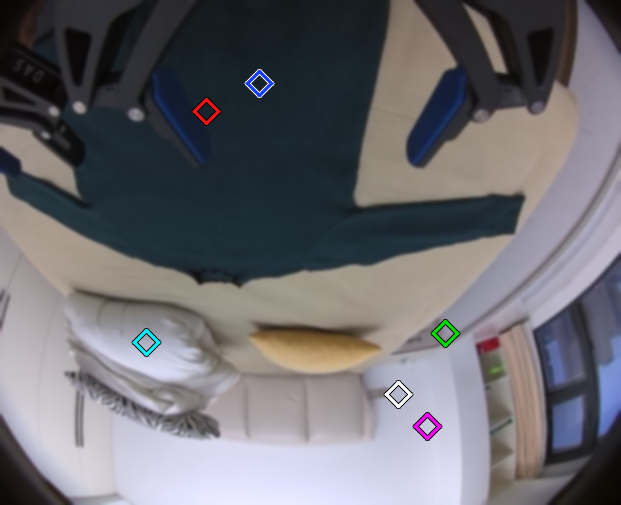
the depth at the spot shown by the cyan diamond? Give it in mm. about 519mm
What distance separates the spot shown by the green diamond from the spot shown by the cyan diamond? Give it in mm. about 1987mm
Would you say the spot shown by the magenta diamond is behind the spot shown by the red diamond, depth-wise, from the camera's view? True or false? true
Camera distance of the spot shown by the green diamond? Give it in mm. about 1609mm
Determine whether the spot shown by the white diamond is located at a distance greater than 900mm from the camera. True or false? true
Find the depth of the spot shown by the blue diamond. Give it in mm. about 202mm
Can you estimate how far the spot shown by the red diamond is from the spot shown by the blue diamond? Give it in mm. about 69mm
